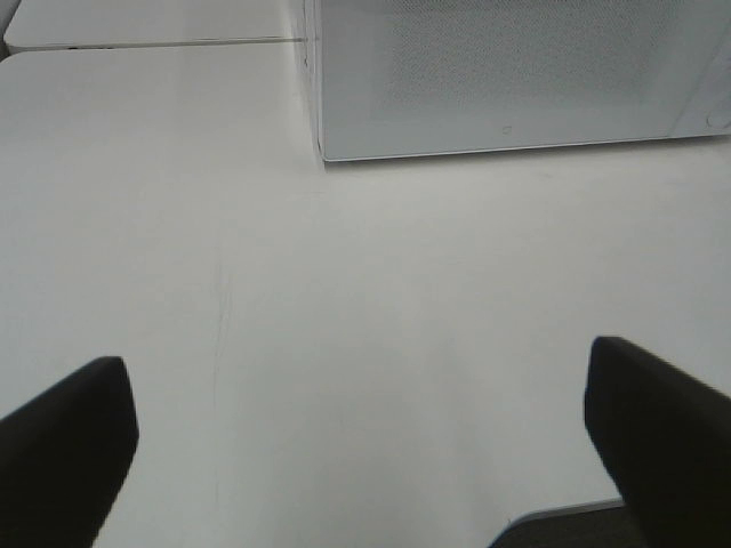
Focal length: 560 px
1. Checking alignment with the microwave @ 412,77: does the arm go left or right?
Right
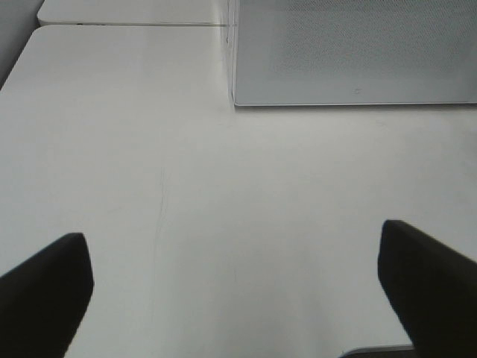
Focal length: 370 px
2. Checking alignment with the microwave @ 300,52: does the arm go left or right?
Right
